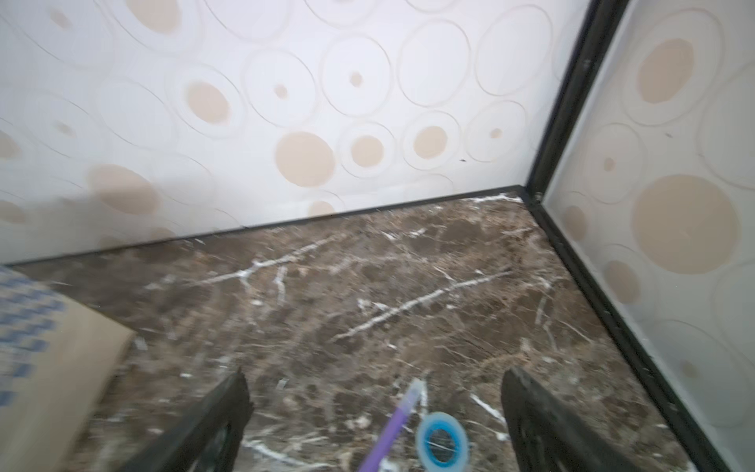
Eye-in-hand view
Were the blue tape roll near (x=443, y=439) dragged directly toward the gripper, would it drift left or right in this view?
left
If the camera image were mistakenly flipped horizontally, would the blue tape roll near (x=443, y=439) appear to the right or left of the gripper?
left
